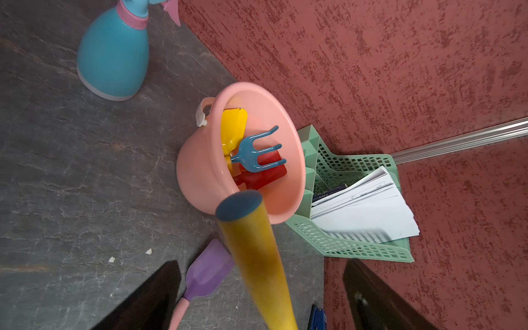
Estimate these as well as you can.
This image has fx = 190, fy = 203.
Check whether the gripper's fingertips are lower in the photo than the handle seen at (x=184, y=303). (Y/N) N.
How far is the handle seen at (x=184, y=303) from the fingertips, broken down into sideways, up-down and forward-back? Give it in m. Measured from the fingertips in the gripper frame, the handle seen at (x=184, y=303) lies 0.129 metres left, 0.246 metres down and 0.115 metres forward.
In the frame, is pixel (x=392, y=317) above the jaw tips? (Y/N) N.
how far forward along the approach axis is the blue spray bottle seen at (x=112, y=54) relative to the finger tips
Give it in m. The forward offset of the blue spray bottle seen at (x=112, y=54) from the gripper's fingertips along the gripper's pointing direction is 0.218 metres.
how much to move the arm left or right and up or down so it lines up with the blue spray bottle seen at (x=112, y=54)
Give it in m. You point straight at the blue spray bottle seen at (x=112, y=54) after moving 0.197 metres left and 0.098 metres up.
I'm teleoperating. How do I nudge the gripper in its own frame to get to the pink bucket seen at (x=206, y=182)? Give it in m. The hand-frame displacement from the fingertips to the pink bucket seen at (x=206, y=182) is 0.082 metres left, 0.059 metres down and 0.170 metres forward.
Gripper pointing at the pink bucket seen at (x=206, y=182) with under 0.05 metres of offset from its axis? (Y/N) N
